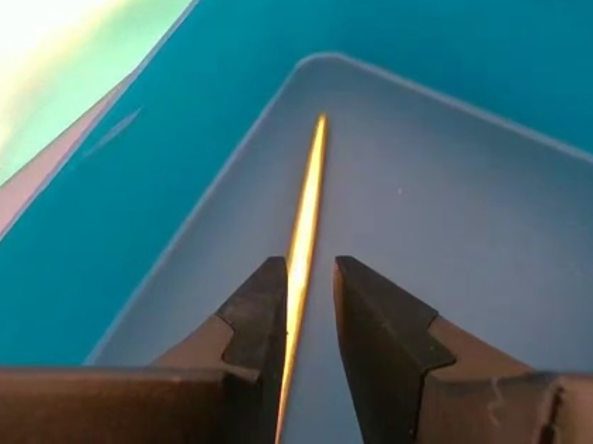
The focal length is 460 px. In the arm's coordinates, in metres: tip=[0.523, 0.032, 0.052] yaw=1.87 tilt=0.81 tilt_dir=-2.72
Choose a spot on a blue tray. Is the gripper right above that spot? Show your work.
Blue tray: pixel (501, 64)
Spot straight below the gripper: (315, 313)
Error right in the picture ~ 0.069 m
Error up in the picture ~ 0.078 m
Picture right, in the arm's axes = (cos(yaw), sin(yaw)) = (cos(1.87), sin(1.87)) = (-0.295, 0.956)
Picture up, in the arm's axes = (-sin(yaw), cos(yaw)) = (-0.956, -0.295)
Move = error right * picture right + error up * picture up = 0.069 * (-0.295, 0.956) + 0.078 * (-0.956, -0.295) = (-0.095, 0.043) m
New position = tip + move = (0.523, 0.032) + (-0.095, 0.043) = (0.428, 0.075) m
Length of the move = sqrt((-0.095)**2 + 0.043**2) = 0.104 m
Lined up (within 0.02 m)? 0.104 >= 0.02, so no
